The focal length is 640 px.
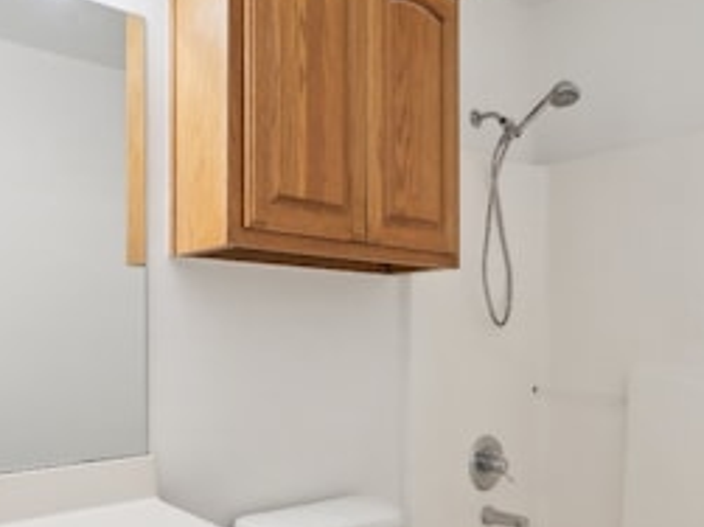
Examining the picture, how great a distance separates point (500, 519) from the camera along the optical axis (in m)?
2.04

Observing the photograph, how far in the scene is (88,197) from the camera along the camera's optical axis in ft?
4.43

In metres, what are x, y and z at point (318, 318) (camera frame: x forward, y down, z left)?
(1.75, 0.16, 0.11)

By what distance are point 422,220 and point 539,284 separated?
3.18 feet

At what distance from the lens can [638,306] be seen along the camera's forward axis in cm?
223

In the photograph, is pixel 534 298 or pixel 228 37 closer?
pixel 228 37

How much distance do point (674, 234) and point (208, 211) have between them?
1567mm

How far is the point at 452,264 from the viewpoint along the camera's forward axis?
1728mm

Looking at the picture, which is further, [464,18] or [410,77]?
[464,18]

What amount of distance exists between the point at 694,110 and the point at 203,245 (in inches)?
69.4

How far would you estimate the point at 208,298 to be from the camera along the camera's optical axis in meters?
1.52

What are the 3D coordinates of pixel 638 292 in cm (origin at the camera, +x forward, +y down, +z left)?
(224, 12, -92)

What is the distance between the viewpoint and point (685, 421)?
205 centimetres

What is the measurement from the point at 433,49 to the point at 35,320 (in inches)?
45.5

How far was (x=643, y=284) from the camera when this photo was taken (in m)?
2.23

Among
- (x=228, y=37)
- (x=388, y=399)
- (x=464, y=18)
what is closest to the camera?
(x=228, y=37)

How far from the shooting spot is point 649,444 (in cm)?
210

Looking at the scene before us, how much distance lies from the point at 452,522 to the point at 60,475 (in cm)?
128

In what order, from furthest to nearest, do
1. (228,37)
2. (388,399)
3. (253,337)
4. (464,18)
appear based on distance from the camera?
(464,18)
(388,399)
(253,337)
(228,37)

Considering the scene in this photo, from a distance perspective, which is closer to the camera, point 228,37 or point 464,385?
point 228,37

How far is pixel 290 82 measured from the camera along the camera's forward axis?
1369 millimetres

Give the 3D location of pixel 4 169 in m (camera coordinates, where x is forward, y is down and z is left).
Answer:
(1.25, -0.18, 0.72)

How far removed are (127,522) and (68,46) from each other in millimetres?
1008
